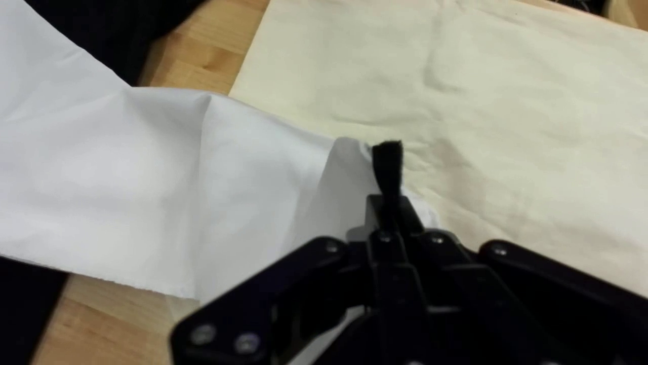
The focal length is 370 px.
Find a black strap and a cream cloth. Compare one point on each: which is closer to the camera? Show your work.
Black strap: at (388, 165), depth ≈ 15.4 cm
Cream cloth: at (506, 101), depth ≈ 32.4 cm
Depths: 15.4 < 32.4
Answer: black strap
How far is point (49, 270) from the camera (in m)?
0.268
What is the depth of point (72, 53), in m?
0.326
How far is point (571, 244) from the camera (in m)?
0.280
